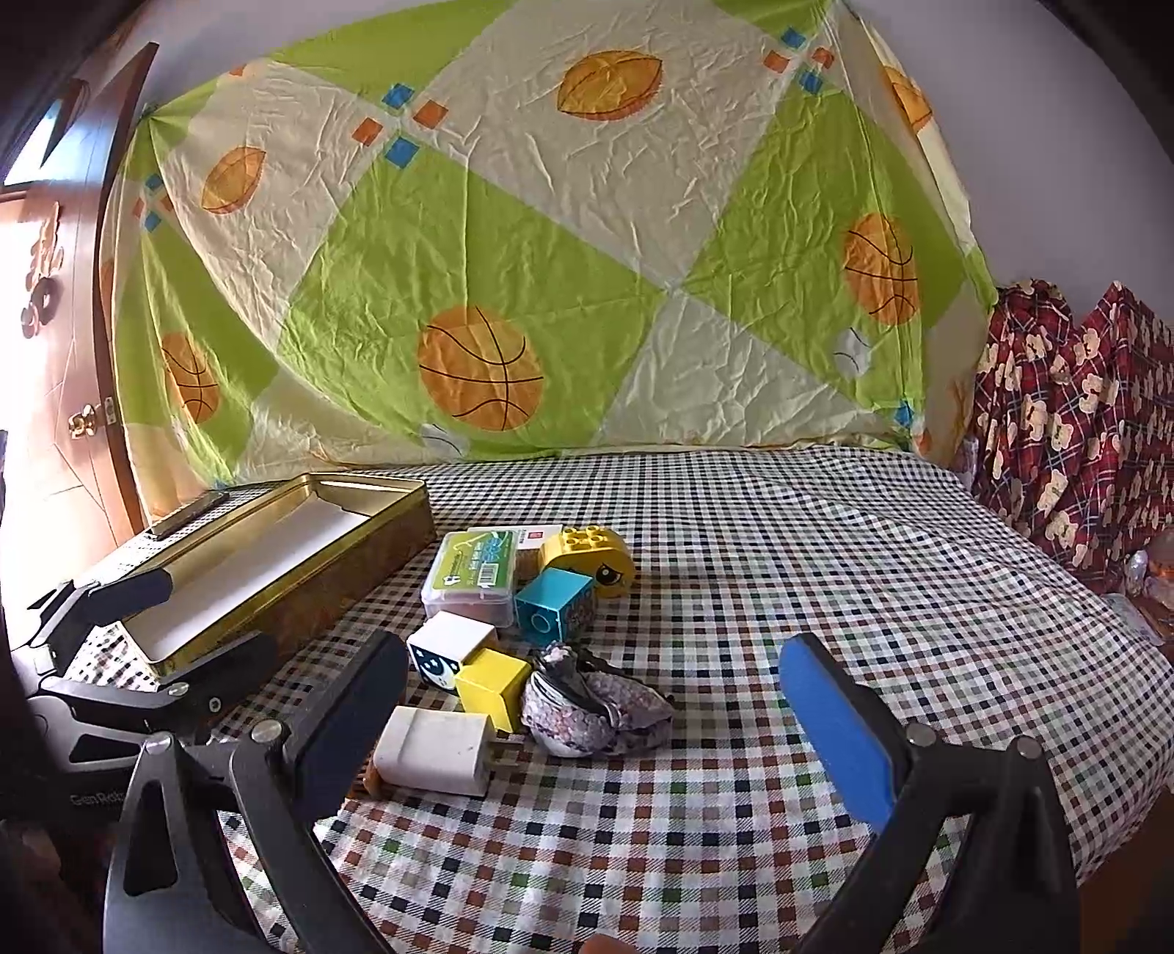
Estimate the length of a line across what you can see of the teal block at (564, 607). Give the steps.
Physical size ≈ 4.7 cm
Edges: (515, 609), (595, 606)
Size in pixels = √((595 − 515)² + (609 − 606)²) = 80 px
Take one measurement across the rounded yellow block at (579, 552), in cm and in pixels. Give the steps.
Physical size ≈ 6.3 cm
Edges: (545, 538), (635, 575)
Size in pixels = √((635 − 545)² + (575 − 538)²) = 97 px
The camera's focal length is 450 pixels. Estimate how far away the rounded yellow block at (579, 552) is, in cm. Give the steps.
Depth = focal length × physical size ÷ size in pixels = 450 × 6.3 ÷ 97 = 29.2 cm
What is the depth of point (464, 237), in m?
0.447
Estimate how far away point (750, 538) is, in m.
0.359
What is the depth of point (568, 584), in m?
0.258
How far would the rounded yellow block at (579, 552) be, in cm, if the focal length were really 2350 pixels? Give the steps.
Depth = focal length × physical size ÷ size in pixels = 2350 × 6.3 ÷ 97 = 152.6 cm
